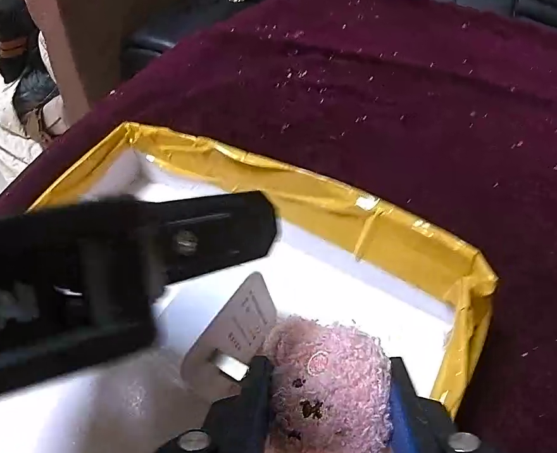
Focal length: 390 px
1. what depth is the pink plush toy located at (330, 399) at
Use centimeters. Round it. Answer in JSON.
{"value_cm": 10}
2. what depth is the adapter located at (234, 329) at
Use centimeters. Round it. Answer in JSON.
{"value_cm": 13}
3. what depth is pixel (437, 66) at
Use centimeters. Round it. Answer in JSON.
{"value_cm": 32}
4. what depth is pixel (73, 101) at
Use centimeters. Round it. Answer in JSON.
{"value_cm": 121}
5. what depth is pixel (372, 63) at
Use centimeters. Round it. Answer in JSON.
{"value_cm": 33}
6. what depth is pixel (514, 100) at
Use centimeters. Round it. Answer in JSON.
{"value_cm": 28}
